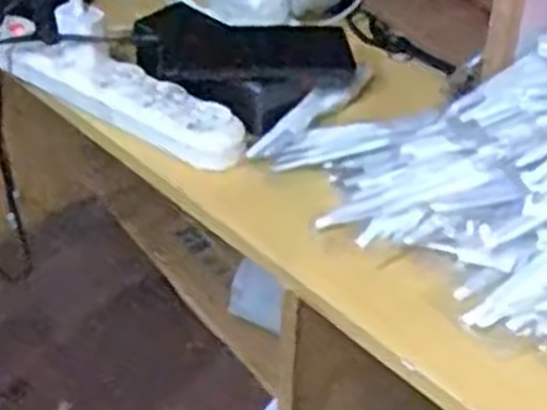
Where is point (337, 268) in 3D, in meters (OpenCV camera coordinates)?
(0.046, 0.045, 0.656)

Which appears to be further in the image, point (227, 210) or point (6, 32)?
point (6, 32)

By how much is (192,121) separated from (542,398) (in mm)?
344

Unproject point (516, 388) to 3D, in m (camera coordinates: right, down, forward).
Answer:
(0.153, 0.115, 0.575)

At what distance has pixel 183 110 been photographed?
747 millimetres

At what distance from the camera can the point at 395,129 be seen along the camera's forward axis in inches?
28.95

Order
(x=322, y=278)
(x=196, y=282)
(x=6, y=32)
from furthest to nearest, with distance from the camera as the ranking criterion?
1. (x=196, y=282)
2. (x=6, y=32)
3. (x=322, y=278)

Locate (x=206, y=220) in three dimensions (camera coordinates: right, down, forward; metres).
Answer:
(-0.048, 0.011, 0.673)

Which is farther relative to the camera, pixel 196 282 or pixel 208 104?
pixel 196 282

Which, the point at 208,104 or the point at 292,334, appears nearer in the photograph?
the point at 292,334

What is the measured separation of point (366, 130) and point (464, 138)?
94 mm

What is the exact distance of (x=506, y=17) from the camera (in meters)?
0.67

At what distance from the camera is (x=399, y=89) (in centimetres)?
86.8

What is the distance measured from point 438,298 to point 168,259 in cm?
66.8

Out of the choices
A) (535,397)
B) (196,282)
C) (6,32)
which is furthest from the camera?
(196,282)

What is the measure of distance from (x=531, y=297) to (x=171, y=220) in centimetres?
74.1

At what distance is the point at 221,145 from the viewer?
28.78 inches

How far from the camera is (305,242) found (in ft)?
2.20

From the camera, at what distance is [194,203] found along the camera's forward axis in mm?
684

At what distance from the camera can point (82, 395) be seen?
4.308ft

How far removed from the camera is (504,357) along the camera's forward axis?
0.58 m

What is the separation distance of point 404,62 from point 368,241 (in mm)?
267

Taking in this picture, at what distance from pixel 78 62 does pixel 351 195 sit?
0.27m
